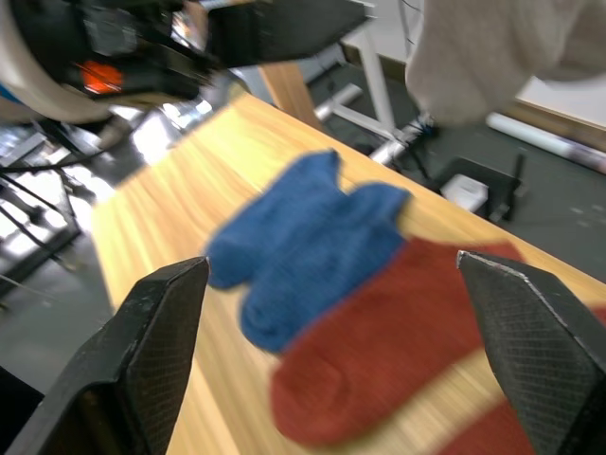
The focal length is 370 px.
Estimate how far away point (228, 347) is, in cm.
29.3
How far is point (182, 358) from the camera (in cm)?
8.0
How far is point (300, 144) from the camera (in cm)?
42.6
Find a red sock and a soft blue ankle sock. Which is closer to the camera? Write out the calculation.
Red sock: at (392, 338), depth: about 24.2 cm
Soft blue ankle sock: at (339, 253), depth: about 29.6 cm
Comparison: 24.2 < 29.6
Closer: red sock
